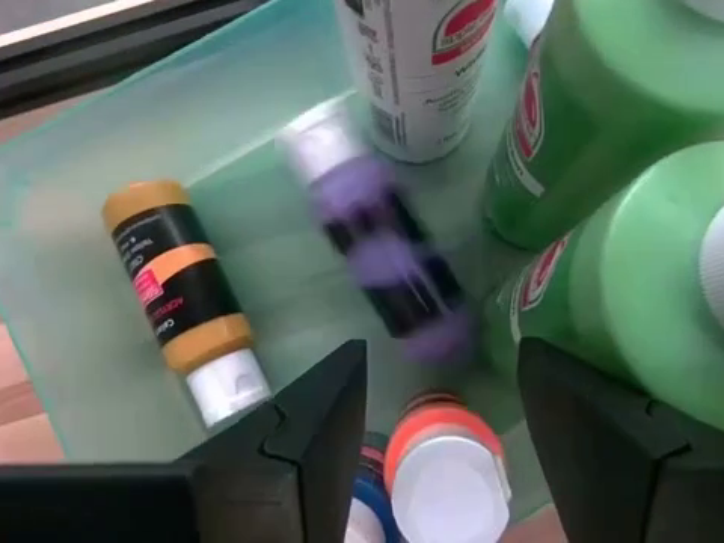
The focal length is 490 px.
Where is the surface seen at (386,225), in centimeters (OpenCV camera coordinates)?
(0.9, -1.7, 17.7)

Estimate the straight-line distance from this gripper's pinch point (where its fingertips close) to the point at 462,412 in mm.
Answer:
35

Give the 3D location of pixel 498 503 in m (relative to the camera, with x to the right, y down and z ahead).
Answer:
(0.030, 0.051, 0.106)

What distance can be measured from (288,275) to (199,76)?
10.7 cm

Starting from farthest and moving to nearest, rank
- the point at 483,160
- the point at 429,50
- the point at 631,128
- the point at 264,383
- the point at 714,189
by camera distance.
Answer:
the point at 483,160, the point at 264,383, the point at 429,50, the point at 631,128, the point at 714,189

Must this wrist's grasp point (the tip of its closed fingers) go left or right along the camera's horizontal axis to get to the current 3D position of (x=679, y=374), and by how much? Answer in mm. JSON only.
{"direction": "right", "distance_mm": 26}

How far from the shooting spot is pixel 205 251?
0.670 ft

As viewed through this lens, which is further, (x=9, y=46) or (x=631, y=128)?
(x=9, y=46)

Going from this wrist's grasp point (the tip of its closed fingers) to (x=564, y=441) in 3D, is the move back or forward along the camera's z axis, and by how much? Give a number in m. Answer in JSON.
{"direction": "back", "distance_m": 0.028}

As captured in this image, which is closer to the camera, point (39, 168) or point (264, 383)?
point (264, 383)

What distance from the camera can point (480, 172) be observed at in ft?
0.722

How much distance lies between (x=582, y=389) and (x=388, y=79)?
111 millimetres

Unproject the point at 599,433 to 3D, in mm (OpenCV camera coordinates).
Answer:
(35, 24, 68)

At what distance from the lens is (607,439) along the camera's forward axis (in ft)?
0.218

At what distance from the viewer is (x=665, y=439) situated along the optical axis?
5.9 cm

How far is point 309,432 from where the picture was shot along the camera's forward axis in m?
0.066

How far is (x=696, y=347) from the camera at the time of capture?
0.217 feet

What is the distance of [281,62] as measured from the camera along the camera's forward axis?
23.7 centimetres

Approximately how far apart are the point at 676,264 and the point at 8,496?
0.080m

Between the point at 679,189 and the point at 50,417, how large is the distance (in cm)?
25.2

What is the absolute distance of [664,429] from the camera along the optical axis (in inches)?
2.42

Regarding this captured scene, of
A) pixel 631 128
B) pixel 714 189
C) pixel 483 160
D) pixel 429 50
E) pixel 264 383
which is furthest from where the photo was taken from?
pixel 483 160

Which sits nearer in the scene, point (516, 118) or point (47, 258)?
point (516, 118)

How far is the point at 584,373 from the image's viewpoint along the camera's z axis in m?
0.081

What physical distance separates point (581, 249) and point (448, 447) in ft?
0.176

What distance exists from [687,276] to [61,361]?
245 mm

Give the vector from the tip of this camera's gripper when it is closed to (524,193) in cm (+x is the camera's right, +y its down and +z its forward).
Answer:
(3.2, -4.3, 4.5)
